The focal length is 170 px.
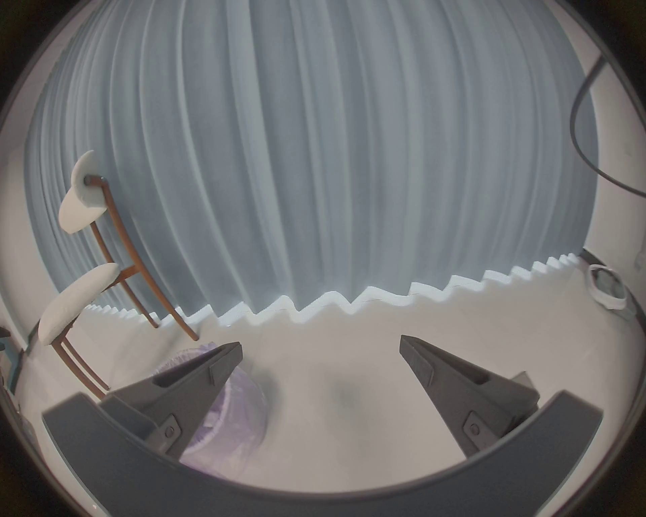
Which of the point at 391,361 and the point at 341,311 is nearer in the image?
the point at 391,361

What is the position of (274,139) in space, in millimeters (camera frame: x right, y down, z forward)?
(-122, -305, 387)

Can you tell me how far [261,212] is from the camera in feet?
1.817

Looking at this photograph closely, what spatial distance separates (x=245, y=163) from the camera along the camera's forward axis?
47.3 cm

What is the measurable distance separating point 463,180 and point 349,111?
401 millimetres

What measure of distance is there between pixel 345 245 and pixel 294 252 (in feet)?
0.534

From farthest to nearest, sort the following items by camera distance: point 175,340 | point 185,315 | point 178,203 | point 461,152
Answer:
point 185,315 > point 175,340 > point 178,203 > point 461,152

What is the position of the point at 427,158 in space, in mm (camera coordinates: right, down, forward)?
(300, -284, 405)

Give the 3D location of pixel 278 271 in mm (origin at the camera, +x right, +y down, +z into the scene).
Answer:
(-169, 49, 664)

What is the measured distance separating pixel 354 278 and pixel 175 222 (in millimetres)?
661

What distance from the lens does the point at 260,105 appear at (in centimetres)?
31.9

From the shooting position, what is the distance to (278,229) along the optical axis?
1.604 ft

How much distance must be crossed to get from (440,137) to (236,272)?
780 millimetres

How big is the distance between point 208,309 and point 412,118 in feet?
3.597

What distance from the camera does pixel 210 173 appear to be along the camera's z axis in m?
0.412

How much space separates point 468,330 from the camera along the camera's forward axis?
47.9 cm

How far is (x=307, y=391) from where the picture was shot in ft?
1.376

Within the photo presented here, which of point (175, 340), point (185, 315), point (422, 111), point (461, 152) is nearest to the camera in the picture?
point (422, 111)

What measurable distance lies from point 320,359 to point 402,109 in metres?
0.767

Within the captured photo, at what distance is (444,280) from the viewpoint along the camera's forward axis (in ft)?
2.065

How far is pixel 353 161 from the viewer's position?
41.7 cm

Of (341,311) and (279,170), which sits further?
(341,311)

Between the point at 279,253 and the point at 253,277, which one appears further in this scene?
the point at 253,277
